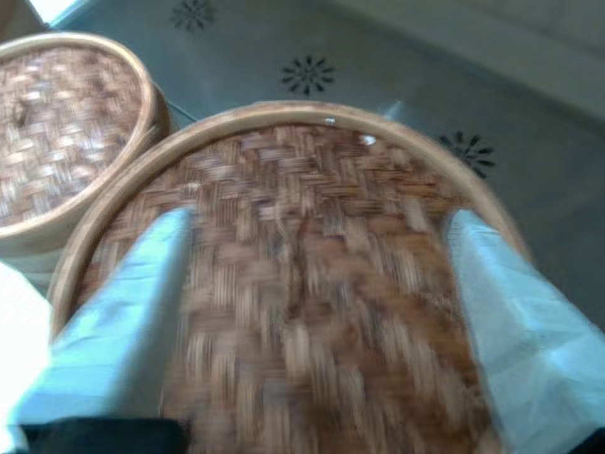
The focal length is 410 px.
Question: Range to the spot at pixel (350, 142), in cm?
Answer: Approximately 28.8 centimeters.

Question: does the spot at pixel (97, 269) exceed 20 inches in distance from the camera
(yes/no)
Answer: No.

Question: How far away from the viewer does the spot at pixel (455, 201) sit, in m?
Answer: Approximately 0.261 meters.

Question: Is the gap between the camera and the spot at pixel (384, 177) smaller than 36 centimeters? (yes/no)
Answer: Yes.

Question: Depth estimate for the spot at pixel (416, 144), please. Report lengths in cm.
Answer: Approximately 27.5 centimeters.

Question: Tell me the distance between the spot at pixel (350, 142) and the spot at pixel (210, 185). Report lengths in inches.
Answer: Approximately 4.0 inches.

